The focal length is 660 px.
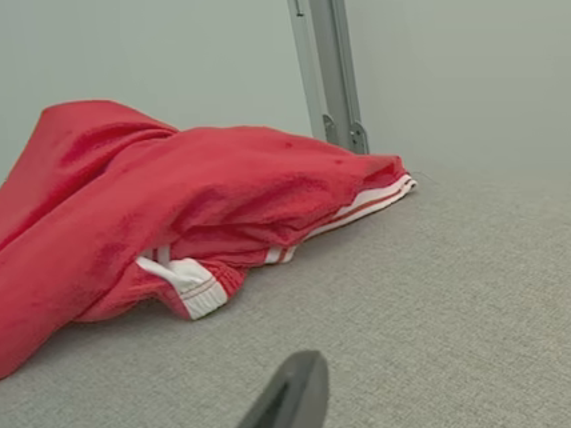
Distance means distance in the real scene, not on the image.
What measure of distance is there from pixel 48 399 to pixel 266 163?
18.1cm

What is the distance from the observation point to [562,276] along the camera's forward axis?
35.6 cm

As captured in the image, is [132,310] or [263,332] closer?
[263,332]

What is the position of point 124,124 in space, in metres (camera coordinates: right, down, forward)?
(-0.101, -0.056, 0.474)

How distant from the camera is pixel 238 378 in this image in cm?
34.1

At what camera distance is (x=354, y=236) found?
1.524 ft

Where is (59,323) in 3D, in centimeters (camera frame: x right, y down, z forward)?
(-12.5, 6.3, 40.1)

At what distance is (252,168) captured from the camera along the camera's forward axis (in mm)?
421

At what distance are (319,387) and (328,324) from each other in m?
0.266

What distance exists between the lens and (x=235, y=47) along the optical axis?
0.969 meters

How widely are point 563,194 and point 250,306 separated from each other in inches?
10.21

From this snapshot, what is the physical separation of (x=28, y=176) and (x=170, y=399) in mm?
207

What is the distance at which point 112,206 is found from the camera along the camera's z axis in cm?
40.4

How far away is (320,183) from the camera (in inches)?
17.12

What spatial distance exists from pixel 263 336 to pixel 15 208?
191mm

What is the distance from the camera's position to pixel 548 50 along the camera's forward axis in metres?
0.833

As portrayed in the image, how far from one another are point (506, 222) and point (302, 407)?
1.248ft

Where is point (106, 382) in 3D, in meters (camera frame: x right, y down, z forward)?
(-0.095, 0.091, 0.371)

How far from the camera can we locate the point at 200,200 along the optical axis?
0.406 metres
